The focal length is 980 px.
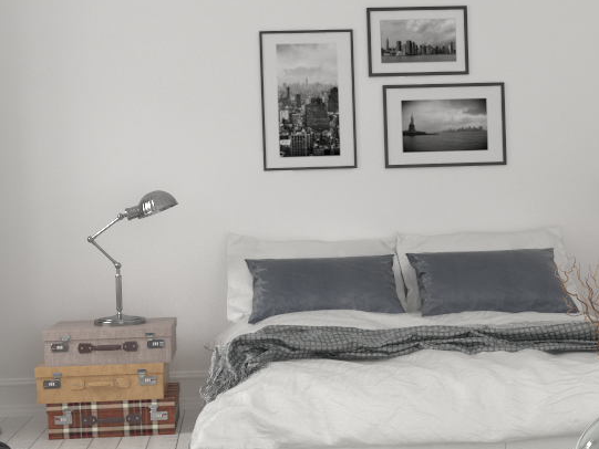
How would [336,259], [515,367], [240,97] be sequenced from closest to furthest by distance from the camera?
[515,367], [336,259], [240,97]

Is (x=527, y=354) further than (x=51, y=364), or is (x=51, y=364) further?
(x=51, y=364)

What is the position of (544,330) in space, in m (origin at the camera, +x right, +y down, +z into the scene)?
(0.98, 0.42, 3.93)

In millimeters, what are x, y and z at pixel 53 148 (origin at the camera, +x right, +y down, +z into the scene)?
(-1413, -436, 5625)

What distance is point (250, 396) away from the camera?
3.42 meters

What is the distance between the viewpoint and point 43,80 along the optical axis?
5624 millimetres

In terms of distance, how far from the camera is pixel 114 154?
565cm

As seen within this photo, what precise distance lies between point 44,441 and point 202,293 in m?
1.27

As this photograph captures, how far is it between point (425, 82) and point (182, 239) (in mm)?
1697

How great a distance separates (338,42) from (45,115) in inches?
68.6

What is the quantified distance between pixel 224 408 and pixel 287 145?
2.60 meters

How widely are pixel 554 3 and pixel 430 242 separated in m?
1.63

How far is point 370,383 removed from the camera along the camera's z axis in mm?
3483

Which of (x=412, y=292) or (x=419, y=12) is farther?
(x=419, y=12)

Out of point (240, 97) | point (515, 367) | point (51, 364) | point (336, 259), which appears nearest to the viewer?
point (515, 367)

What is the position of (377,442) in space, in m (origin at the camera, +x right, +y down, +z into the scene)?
(0.27, 0.76, 3.39)

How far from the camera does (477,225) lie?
5.81 meters

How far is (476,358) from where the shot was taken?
3.75 metres

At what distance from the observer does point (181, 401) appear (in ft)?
18.6

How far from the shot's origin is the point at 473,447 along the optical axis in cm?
349

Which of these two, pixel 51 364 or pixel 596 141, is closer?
pixel 51 364

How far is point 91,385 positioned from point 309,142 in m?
1.89

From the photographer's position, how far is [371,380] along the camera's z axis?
3.49 m
